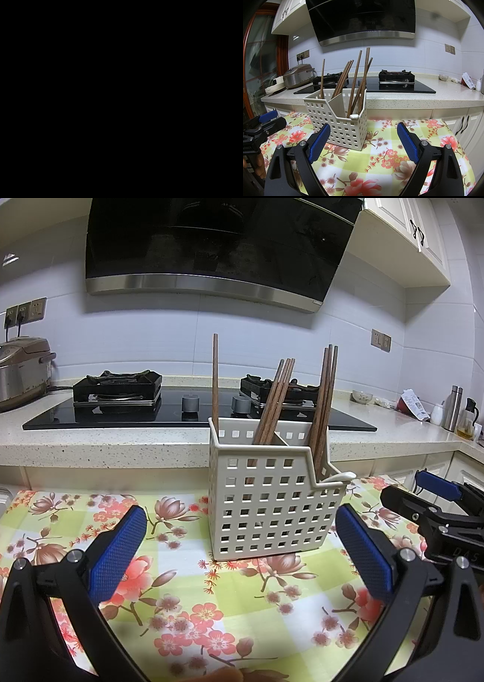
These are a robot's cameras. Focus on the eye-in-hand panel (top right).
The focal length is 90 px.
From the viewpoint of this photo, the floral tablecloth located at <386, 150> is 21.5 cm away.
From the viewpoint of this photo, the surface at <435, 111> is 30.3 cm away.
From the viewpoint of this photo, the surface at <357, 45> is 78.8 cm away.
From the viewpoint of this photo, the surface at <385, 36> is 66.0 cm away.
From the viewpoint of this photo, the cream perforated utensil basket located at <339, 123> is 19.6 cm away.
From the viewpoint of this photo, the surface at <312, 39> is 82.2 cm away.
